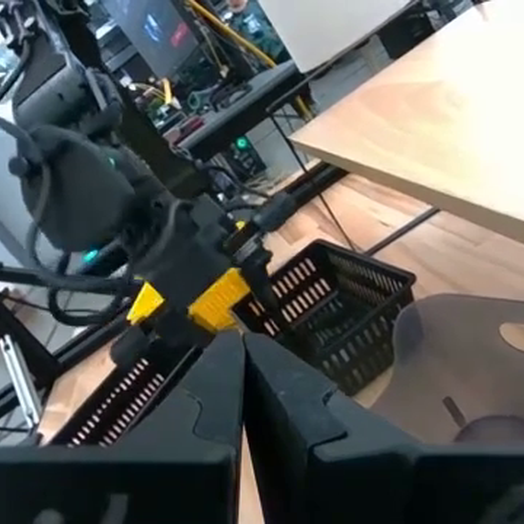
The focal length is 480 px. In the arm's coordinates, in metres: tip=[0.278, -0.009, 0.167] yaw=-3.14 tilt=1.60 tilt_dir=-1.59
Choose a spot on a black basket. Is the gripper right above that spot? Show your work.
Black basket: pixel (344, 293)
Spot straight below the gripper: (321, 446)
Gap right in the picture ≈ 0.036 m
Gap up in the picture ≈ 0.326 m
Picture right, in the arm's axes = (cos(yaw), sin(yaw)) = (cos(-3.14), sin(-3.14)) = (-1.000, -0.002)
Picture up, in the arm's axes = (-sin(yaw), cos(yaw)) = (0.002, -1.000)
Move = gap right × picture right + gap up × picture up = 0.036 × (-1.000, -0.002) + 0.326 × (0.002, -1.000) = (-0.035, -0.326) m
New position = tip + move = (0.278, -0.009) + (-0.035, -0.326) = (0.243, -0.335) m
Length of the move = √((-0.035)² + (-0.326)²) = 0.328 m
Lined up (within 0.02 m)? 0.328 ≥ 0.02, so no
